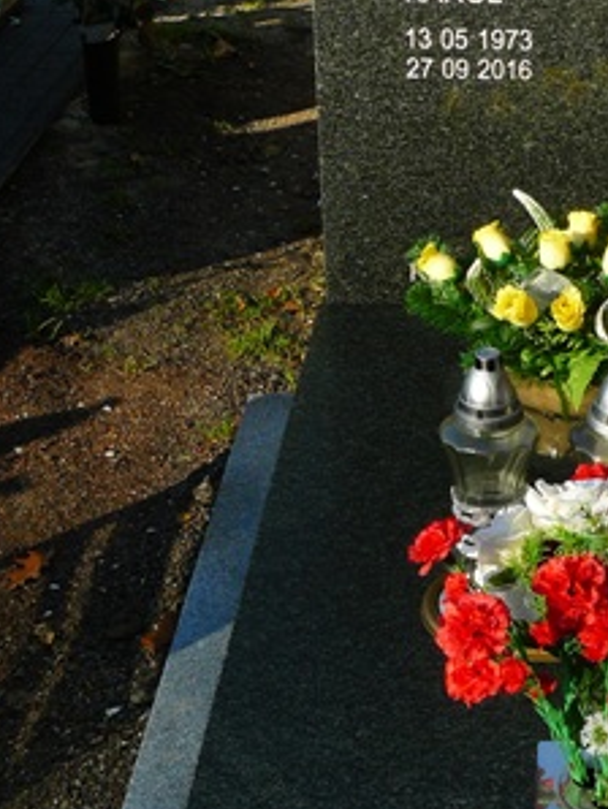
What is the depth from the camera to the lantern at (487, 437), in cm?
227.7
